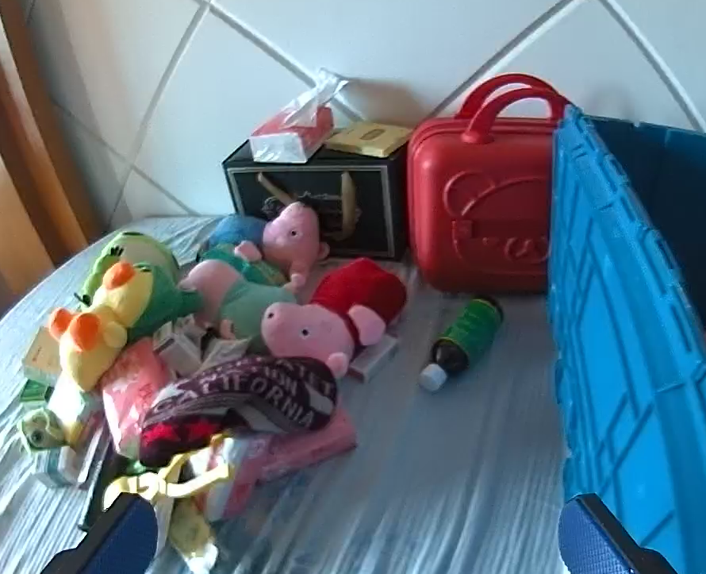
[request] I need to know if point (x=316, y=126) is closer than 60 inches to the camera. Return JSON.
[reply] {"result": true}
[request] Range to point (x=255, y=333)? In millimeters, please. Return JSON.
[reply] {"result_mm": 595}
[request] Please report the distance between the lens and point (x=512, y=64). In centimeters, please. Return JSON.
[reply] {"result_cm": 64.5}
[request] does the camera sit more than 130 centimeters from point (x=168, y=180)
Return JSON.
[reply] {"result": false}
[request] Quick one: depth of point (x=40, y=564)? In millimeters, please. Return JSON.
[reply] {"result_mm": 426}
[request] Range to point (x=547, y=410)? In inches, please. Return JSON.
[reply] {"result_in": 20.6}
